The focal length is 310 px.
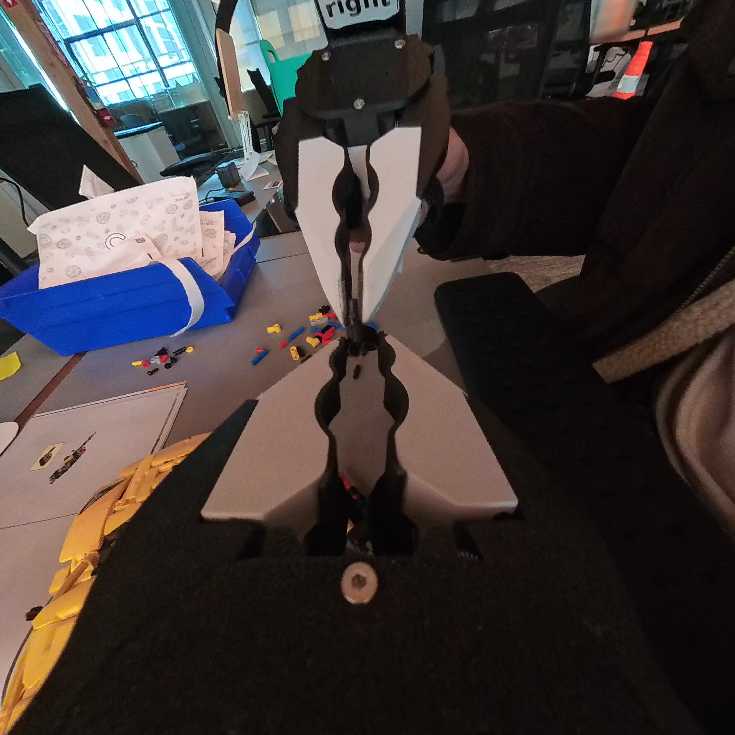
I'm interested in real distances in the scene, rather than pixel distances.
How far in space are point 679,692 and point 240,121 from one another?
63.19 inches

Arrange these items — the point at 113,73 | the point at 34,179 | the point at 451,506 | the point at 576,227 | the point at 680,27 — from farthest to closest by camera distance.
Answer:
the point at 113,73 → the point at 34,179 → the point at 576,227 → the point at 680,27 → the point at 451,506

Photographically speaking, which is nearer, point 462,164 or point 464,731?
point 464,731

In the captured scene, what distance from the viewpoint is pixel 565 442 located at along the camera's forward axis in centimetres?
20.7

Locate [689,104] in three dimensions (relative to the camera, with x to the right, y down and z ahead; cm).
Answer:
(20.8, -17.0, 19.9)

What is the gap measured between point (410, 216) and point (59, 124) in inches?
64.43

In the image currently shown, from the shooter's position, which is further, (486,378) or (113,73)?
(113,73)

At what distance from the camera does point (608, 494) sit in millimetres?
180

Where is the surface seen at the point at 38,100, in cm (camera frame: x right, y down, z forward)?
(-108.4, -88.2, 102.7)

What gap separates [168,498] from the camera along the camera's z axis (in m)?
0.066

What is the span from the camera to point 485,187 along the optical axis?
0.251 meters

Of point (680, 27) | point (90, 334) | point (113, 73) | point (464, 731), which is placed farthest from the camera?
point (113, 73)

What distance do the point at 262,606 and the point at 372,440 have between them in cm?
21.4

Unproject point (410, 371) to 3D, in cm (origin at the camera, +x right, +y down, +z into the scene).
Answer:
(1.5, 0.1, 10.8)

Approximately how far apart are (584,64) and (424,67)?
11.341ft

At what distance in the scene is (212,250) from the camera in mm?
444

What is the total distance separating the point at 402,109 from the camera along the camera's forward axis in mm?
158

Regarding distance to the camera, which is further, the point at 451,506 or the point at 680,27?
the point at 680,27

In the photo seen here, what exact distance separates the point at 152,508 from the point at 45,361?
0.579m

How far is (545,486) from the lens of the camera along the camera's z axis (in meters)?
0.069

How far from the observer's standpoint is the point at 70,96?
2.932 metres

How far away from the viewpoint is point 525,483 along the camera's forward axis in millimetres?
70

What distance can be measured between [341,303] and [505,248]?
0.762ft
